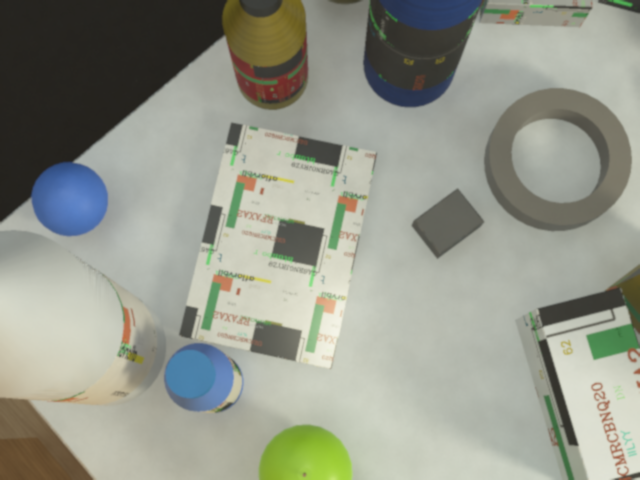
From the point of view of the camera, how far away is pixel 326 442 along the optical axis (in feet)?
2.108

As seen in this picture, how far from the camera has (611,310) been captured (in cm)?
63.9

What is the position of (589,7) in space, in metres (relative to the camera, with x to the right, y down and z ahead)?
(0.213, -0.183, 0.723)

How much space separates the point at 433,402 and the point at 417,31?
0.916 ft

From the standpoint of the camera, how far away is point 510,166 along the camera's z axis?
0.711 metres

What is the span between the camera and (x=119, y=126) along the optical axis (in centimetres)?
74.3

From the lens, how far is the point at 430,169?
0.735 m

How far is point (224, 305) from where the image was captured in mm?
702

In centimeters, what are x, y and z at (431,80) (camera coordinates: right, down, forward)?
(8.4, -12.0, 69.0)

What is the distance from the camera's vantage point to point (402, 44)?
630 millimetres

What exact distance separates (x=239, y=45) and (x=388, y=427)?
304 mm

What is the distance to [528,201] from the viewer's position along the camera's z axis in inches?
27.76

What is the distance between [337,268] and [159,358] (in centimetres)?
15.1

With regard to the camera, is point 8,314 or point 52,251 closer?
point 8,314

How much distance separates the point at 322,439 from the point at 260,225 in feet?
0.570
